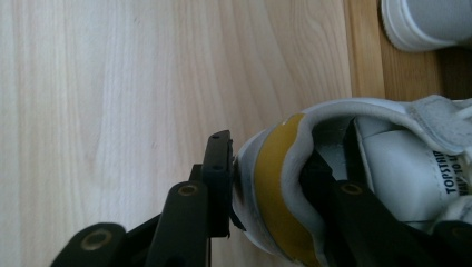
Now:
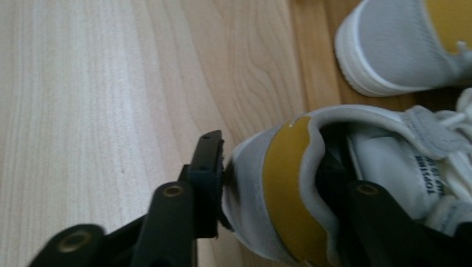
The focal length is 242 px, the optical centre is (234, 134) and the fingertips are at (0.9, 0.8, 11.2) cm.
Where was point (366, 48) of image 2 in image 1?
[413, 4]
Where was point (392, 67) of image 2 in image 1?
[433, 20]
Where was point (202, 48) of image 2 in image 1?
out of view
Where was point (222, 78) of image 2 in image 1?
[284, 25]
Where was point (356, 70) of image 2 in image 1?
[399, 24]
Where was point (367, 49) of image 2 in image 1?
[414, 5]
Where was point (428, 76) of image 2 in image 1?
[463, 29]
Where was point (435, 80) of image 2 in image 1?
[467, 34]
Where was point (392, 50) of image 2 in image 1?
[438, 4]
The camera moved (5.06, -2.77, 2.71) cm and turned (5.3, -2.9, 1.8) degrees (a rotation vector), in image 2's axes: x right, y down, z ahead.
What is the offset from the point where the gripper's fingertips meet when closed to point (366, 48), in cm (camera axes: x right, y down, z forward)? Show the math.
Match in image 1: (413, 4)
Lens distortion: small
With the camera's turn undone = (413, 4) rotated by (-5.3, 2.9, -1.8) degrees = (420, 22)
Parallax in x = 420 − 366 = 54 px
Pixels from centre = 420 − 234 = 186 px
Depth = (focal length × move right − pixels from centre × move ahead) ÷ parallax = (242 × 5.06 − 186 × 2.71) ÷ 54 = (1224.52 − 504.06) ÷ 54 = 720.46 ÷ 54 = 13.3 cm
Right of the camera = (x − centre x) × depth ÷ focal length = (366 − 234) × 13.3 ÷ 242 = 7.3 cm
Down from the camera = (y − centre y) × depth ÷ focal length = (48 − 134) × 13.3 ÷ 242 = -4.7 cm
Offset = (right, down, depth) − fingertips = (7.3, -4.7, 13.3) − (0.9, 0.8, 11.2) = (6.4, -5.5, 2.1) cm
Would closing now pinch that exact spot? no
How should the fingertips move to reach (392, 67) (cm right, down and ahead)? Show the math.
Match in image 1: (433, 20)
Lens distortion: small
With the camera's turn undone = (433, 20) rotated by (-5.3, 2.9, -1.8) degrees = (442, 36)
Parallax in x = 442 − 392 = 50 px
Pixels from centre = 442 − 234 = 208 px
Depth = (focal length × move right − pixels from centre × move ahead) ÷ parallax = (242 × 5.06 − 208 × 2.71) ÷ 50 = (1224.52 − 563.68) ÷ 50 = 660.84 ÷ 50 = 13.2 cm
Right of the camera = (x − centre x) × depth ÷ focal length = (392 − 234) × 13.2 ÷ 242 = 8.6 cm
Down from the camera = (y − centre y) × depth ÷ focal length = (67 − 134) × 13.2 ÷ 242 = -3.7 cm
Offset = (right, down, depth) − fingertips = (8.6, -3.7, 13.2) − (0.9, 0.8, 11.2) = (7.7, -4.5, 2.0) cm
Would closing now pinch that exact spot? no
